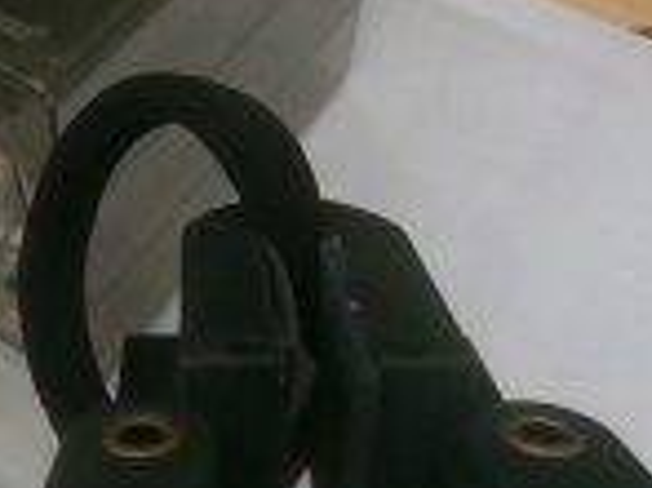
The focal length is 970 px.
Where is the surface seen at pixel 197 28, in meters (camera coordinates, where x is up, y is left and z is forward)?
(0.043, 0.026, 0.188)

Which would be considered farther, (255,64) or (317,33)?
(317,33)

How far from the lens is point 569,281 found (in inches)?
10.70

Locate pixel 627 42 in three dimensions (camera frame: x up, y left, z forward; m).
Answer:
(0.066, -0.097, 0.332)

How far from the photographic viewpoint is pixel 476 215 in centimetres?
28.1

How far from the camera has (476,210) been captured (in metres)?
0.282

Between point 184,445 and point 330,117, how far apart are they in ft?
0.765

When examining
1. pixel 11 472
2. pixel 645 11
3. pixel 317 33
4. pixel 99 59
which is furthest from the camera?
pixel 645 11

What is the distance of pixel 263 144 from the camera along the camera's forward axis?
0.327 feet

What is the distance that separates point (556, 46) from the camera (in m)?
0.326

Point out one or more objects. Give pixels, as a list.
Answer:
- black hair band [148, 219]

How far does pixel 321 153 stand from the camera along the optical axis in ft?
0.946

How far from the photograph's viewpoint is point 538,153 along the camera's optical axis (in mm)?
298

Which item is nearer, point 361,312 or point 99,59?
point 361,312

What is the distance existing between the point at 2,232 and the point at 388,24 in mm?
190

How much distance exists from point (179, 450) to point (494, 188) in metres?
0.228

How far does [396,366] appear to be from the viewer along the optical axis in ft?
0.256

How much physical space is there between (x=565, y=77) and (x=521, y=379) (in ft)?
0.368
